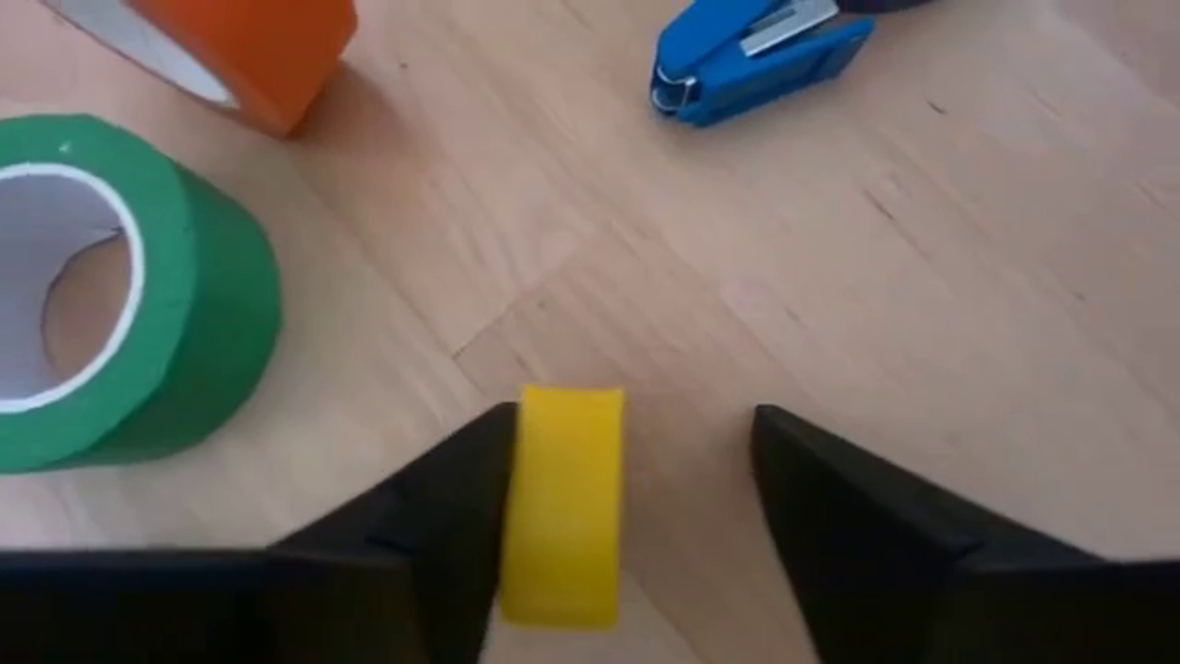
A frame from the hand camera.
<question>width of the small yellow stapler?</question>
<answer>1.7 centimetres</answer>
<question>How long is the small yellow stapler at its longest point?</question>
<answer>3.5 centimetres</answer>
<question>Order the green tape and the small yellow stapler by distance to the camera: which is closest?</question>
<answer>the small yellow stapler</answer>
